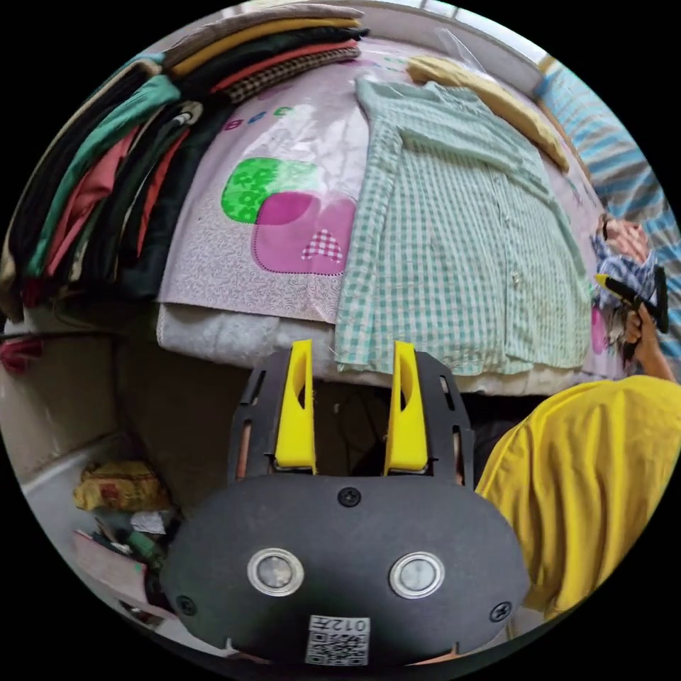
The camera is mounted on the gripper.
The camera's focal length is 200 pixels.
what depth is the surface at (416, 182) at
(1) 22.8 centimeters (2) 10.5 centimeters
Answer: (1)
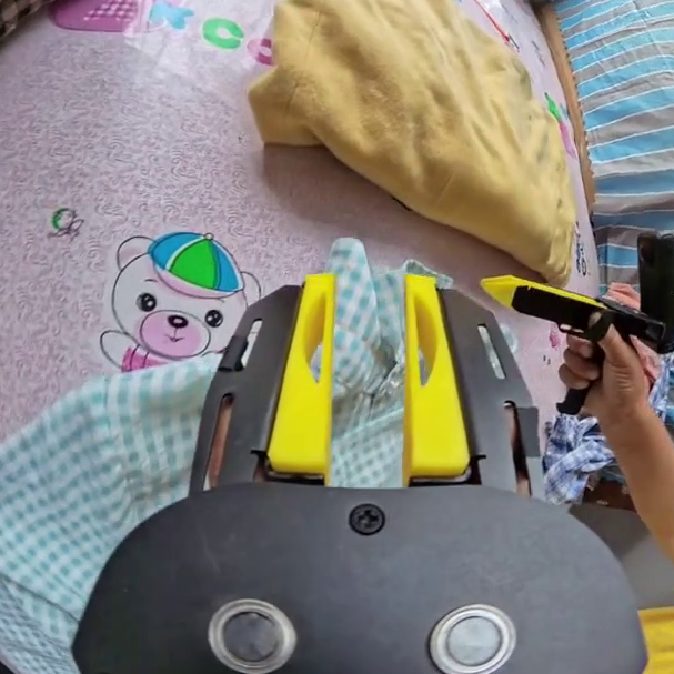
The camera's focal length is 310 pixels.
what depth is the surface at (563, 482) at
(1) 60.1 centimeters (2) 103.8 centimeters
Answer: (1)
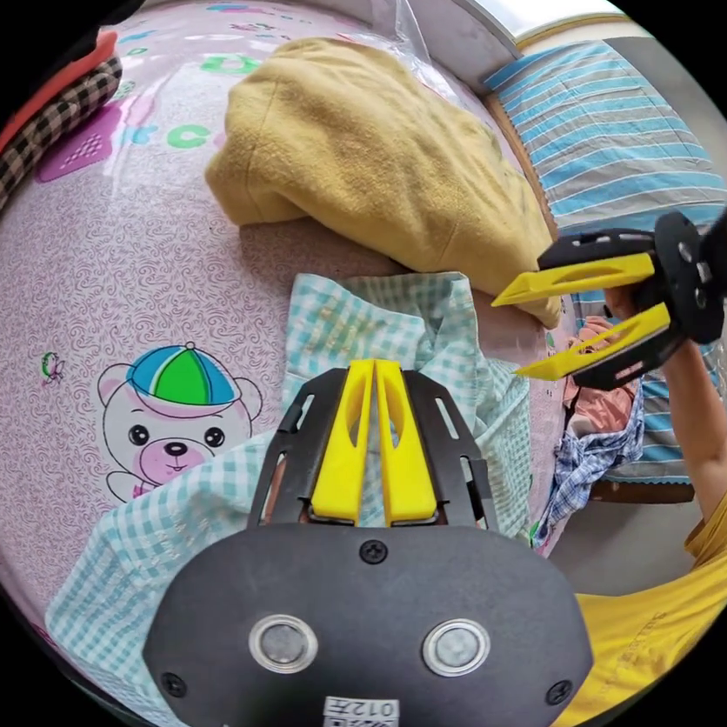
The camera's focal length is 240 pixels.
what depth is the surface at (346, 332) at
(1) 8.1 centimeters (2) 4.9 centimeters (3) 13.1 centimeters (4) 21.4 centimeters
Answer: (4)
